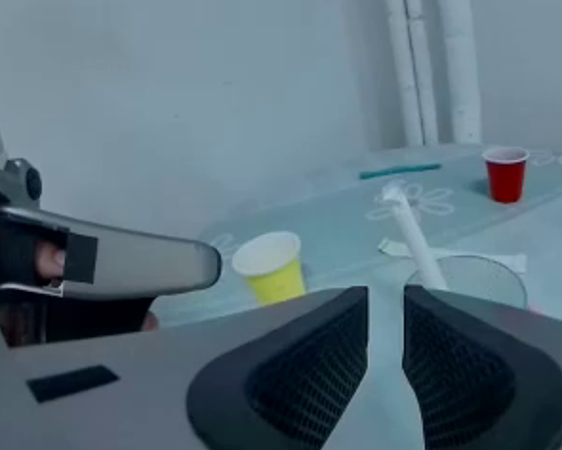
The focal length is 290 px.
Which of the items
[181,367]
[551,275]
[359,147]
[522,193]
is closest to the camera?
[181,367]

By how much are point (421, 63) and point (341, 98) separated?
36.5 centimetres

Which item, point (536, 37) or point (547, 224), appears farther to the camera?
point (536, 37)

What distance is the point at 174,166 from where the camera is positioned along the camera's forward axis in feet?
2.48

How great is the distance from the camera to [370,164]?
0.70 metres

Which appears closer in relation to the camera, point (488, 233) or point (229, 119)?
point (488, 233)

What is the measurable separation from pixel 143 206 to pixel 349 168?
52.3cm

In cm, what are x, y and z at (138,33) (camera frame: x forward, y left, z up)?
(60.5, 37.5, 42.3)

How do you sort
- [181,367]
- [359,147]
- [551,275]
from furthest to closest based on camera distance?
[359,147]
[551,275]
[181,367]

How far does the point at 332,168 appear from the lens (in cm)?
75.1

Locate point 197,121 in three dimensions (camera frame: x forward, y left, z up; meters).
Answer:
(0.751, 0.230, 0.260)

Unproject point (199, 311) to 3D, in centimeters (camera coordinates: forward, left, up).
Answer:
(39.2, 10.6, -11.1)

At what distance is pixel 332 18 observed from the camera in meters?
0.85

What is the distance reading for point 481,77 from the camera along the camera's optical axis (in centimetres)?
65.8

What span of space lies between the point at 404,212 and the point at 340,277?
0.654 feet

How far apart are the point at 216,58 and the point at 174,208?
41.1 centimetres

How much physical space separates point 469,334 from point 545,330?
0.02m

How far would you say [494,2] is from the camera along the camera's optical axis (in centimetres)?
50.4

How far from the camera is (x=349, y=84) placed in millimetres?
970

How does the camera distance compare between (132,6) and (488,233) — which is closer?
(488,233)

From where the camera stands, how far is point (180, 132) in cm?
73.8

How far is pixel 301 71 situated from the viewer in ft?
2.82

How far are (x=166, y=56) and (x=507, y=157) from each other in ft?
2.60
